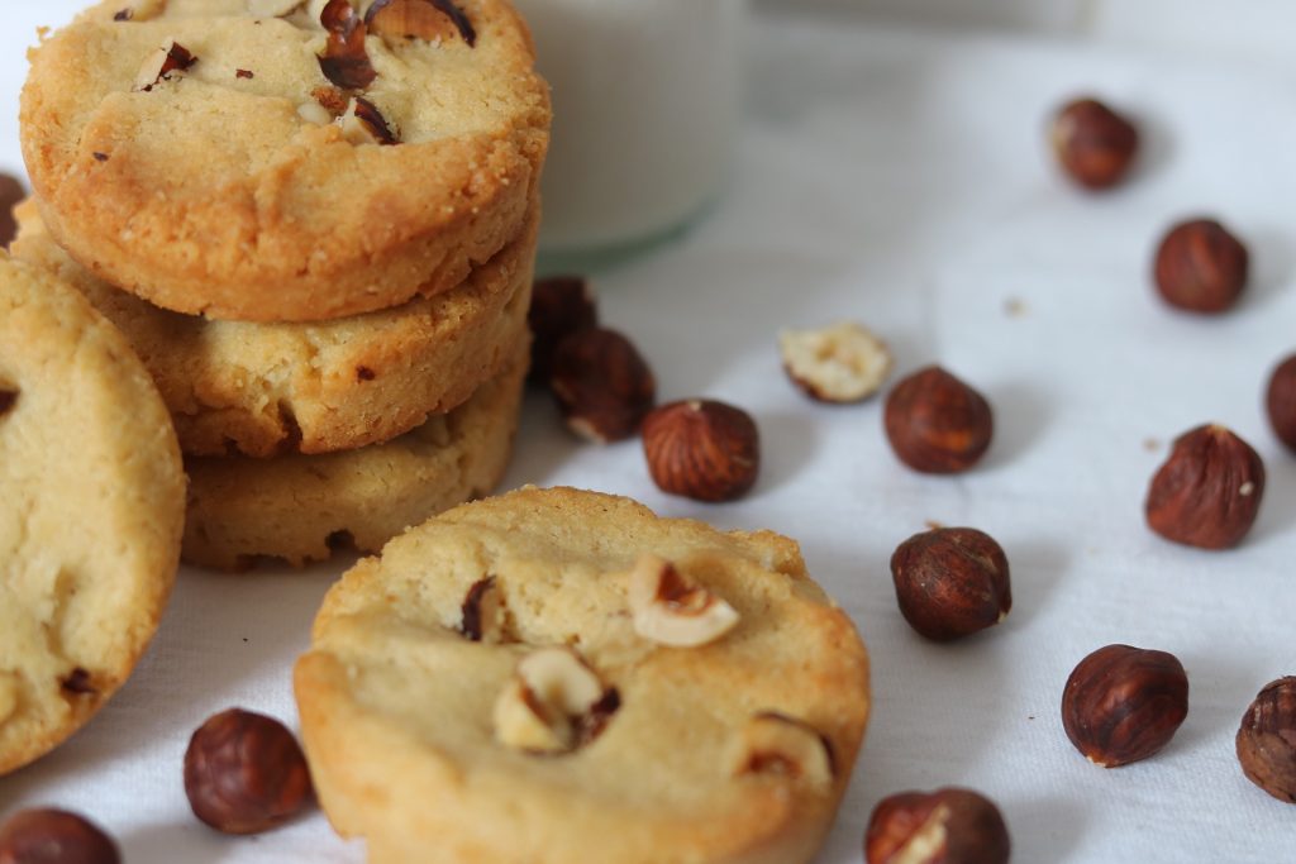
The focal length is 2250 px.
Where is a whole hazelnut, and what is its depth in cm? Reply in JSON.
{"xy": [1124, 703], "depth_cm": 25.7}
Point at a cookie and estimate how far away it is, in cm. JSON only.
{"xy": [313, 358], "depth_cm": 26.6}
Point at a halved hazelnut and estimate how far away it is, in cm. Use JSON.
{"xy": [676, 606], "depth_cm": 24.9}
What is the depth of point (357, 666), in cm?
24.5
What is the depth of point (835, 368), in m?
0.32
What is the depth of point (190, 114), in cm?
26.6
